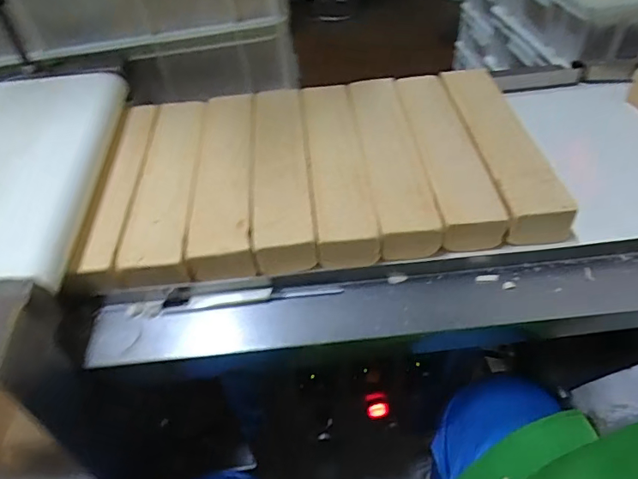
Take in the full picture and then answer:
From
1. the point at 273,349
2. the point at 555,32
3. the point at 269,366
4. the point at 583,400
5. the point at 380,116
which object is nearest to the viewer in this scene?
the point at 273,349

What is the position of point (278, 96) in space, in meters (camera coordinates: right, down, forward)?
(-0.063, -0.221, 0.748)

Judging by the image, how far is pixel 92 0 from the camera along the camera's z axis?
77.8 centimetres

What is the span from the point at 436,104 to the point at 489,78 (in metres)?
0.146

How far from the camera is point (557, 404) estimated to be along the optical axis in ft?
2.140

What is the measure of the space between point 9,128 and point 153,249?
0.915ft

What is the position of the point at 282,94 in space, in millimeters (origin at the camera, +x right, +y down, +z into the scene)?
(-57, -228, 761)

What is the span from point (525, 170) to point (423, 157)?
133 mm

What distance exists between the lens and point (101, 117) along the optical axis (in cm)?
71.1

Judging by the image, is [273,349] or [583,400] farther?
[583,400]

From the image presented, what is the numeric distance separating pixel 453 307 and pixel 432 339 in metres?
0.042

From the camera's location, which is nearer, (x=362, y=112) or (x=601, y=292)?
(x=601, y=292)

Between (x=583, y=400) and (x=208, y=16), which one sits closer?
(x=583, y=400)

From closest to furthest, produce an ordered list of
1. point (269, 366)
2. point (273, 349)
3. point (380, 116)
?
1. point (273, 349)
2. point (269, 366)
3. point (380, 116)

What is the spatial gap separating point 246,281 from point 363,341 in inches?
6.01

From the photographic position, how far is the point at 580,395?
645 millimetres

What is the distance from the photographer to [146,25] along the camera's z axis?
0.819 meters

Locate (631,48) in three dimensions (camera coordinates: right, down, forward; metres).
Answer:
(0.629, -0.384, 0.972)

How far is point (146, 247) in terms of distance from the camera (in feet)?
1.810

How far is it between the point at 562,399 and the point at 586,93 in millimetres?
534

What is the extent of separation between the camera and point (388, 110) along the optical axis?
74.4 cm

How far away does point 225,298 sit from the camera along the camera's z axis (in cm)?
56.0

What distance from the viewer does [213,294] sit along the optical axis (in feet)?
1.841
